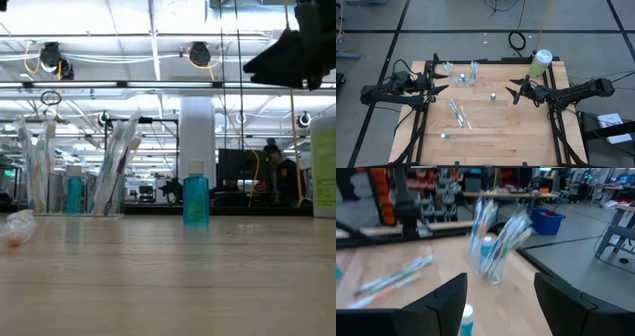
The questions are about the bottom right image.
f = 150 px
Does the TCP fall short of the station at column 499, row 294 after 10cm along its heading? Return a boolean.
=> True
